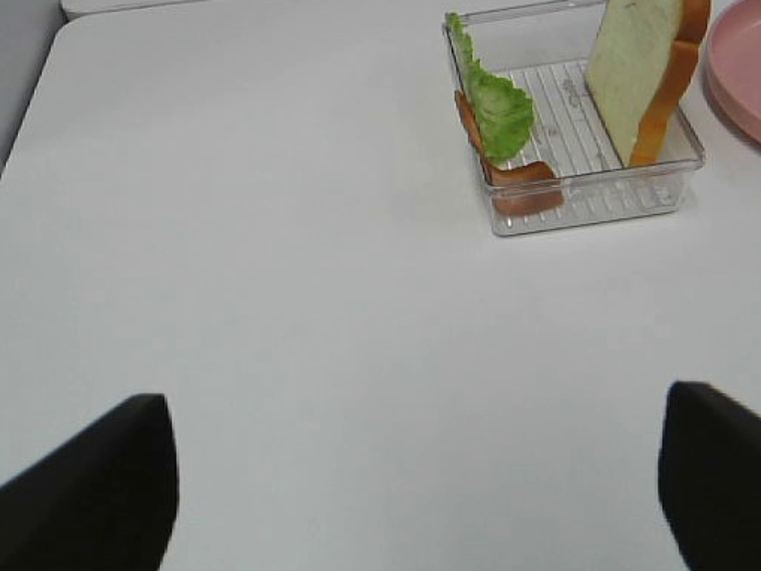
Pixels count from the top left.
[request] Determine whether the bread slice near <643, 60> is within 30 inches of the end-effector fingertips.
a: No b: Yes
[reply] b
[request] For the fingertips to meet the orange crust near <695, 5>, what sideways, vertical and forward/back shift is required?
a: 6.4 inches right, 2.0 inches down and 13.0 inches forward b: 6.4 inches left, 2.0 inches up and 13.0 inches forward c: 6.4 inches right, 2.0 inches up and 13.0 inches forward d: 6.4 inches left, 2.0 inches down and 13.0 inches forward
[reply] c
[request] How much space is there between your fingertips and the lettuce leaf near <503, 109>?
a: 1.9 inches b: 3.9 inches c: 15.6 inches d: 7.8 inches
[reply] c
